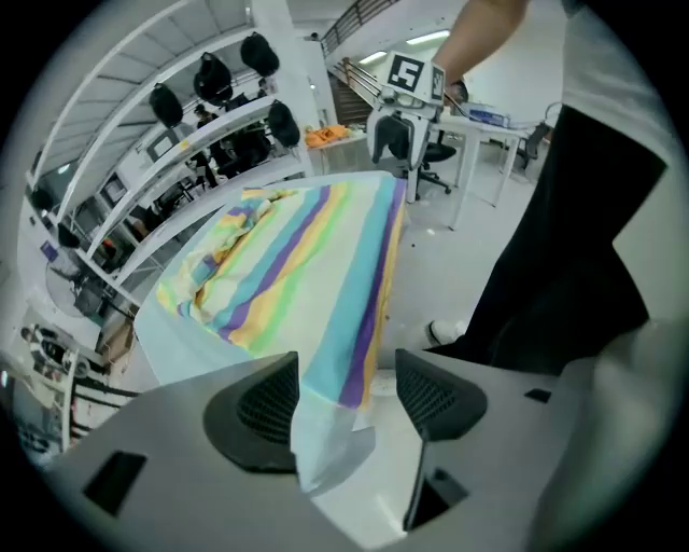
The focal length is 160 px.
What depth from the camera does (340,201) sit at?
32.2 cm

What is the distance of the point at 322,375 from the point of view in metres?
0.133

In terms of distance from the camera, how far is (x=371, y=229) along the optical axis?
24.7cm

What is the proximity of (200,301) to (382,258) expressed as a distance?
0.987 ft

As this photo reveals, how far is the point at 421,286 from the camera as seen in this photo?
90.2 cm

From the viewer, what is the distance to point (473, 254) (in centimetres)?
95.9

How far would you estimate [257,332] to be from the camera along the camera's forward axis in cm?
16.6

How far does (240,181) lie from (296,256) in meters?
1.141

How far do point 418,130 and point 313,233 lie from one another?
0.253 m

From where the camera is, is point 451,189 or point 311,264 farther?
point 451,189

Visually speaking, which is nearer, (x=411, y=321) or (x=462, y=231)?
(x=411, y=321)

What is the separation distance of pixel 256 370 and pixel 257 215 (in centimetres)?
38.2

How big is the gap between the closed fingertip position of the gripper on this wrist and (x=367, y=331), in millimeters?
50

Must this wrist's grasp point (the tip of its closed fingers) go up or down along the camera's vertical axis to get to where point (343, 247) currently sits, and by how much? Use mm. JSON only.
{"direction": "up", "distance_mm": 93}

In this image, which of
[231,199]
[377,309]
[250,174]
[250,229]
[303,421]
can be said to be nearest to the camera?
[303,421]

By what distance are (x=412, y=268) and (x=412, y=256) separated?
0.111 meters

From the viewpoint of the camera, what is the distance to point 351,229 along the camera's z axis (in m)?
0.255

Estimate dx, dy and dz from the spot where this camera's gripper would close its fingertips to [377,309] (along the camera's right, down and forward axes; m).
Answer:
(0.027, -0.015, 0.063)

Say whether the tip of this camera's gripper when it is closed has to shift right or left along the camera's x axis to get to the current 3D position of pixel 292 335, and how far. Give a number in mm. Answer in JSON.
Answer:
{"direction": "left", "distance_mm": 64}

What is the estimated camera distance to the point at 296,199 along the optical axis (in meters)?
0.360

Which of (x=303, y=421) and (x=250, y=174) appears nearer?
(x=303, y=421)

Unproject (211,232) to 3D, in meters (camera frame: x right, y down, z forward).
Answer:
(-0.310, -0.099, 0.307)

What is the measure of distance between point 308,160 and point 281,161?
38.5cm

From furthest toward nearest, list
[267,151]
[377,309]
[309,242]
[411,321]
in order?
[267,151], [411,321], [309,242], [377,309]

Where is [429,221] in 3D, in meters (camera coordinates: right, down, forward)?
(0.698, -0.443, 1.224)

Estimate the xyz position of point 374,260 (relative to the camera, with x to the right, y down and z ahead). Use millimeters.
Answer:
(38, -19, 209)

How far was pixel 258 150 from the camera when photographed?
126.5 centimetres
